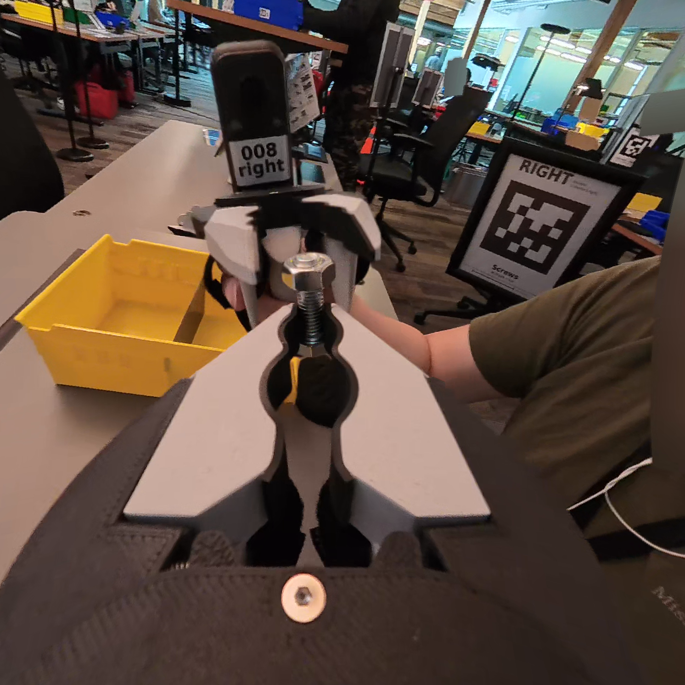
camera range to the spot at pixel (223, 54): 20.5cm
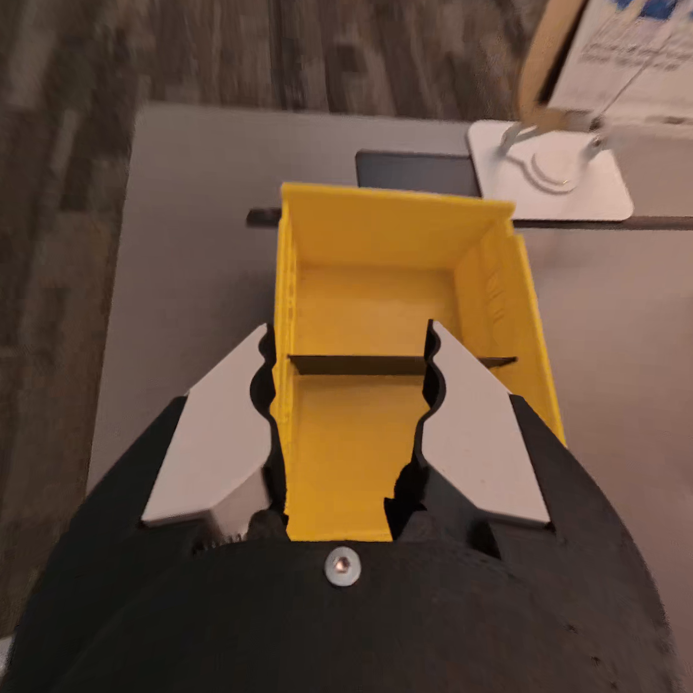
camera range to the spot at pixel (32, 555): 84.7cm
